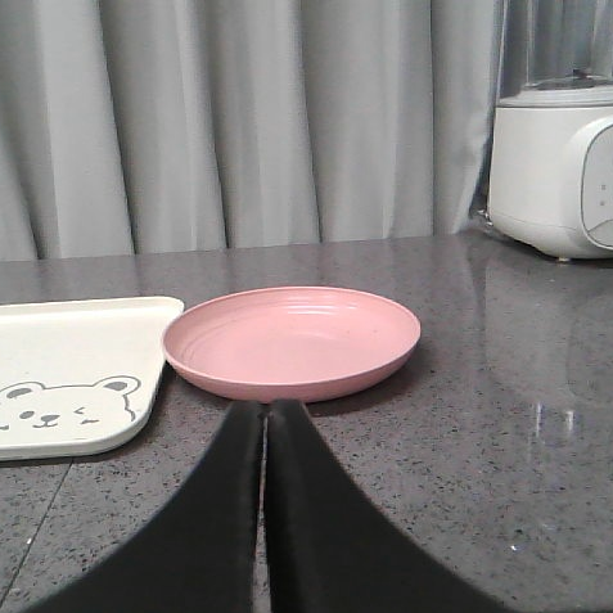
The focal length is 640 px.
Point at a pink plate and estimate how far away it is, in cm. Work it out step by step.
Location: (306, 343)
Edge pixels: (163, 344), (414, 344)
Size in pixels = 414 − 163 = 251 px
Physical size ≈ 18.5 cm
Distance = focal length × physical size ÷ size in pixels = 640 × 18.5 ÷ 251 = 47.2 cm
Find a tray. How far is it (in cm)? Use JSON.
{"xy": [8, 382], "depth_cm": 47.9}
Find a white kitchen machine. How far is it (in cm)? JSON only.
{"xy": [585, 125], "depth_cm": 63.1}
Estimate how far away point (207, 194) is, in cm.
84.3
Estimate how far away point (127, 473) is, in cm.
36.2
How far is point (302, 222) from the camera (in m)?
0.863
